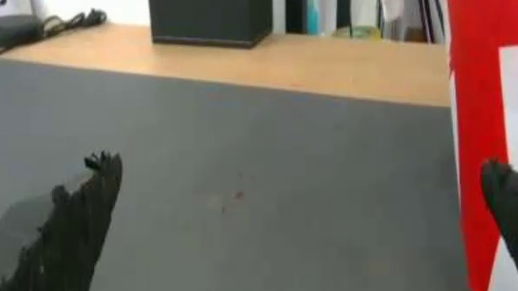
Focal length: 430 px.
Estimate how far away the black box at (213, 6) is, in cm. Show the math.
Real size ≈ 22.6 cm
Edge pixels: (149, 6), (272, 6)
Apparent size = 272 - 149 = 123 px
Distance from the camera = focal length * real size / apparent size = 430 * 22.6 / 123 = 79.0 cm
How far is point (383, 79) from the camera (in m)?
0.61
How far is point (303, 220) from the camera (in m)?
0.36
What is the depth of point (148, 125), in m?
0.51
